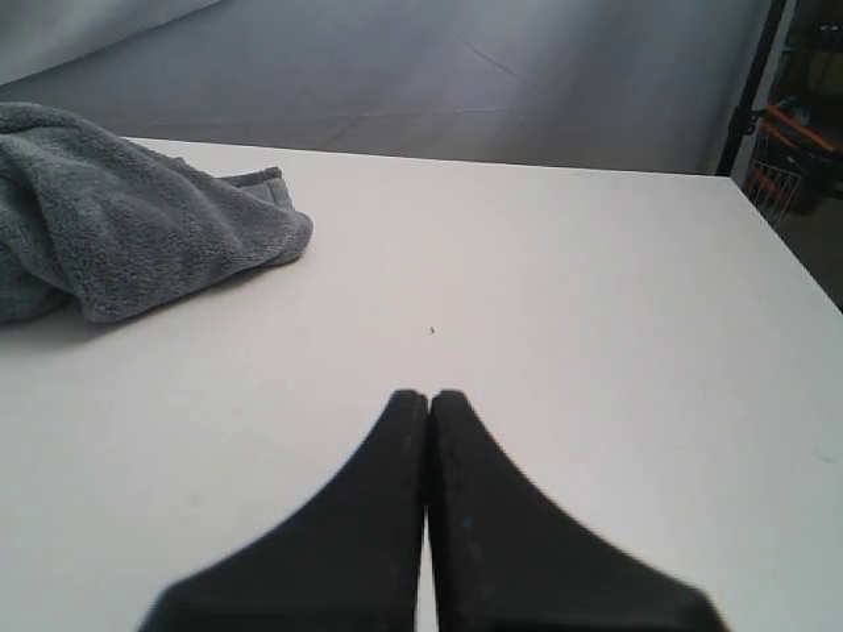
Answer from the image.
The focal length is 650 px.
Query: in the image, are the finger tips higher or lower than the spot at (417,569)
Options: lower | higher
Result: higher
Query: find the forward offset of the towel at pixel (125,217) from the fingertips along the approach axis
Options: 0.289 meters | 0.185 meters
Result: 0.289 meters
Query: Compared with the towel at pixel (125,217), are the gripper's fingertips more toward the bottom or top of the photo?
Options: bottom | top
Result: bottom
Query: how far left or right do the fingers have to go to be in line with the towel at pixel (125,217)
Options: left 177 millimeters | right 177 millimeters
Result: left 177 millimeters
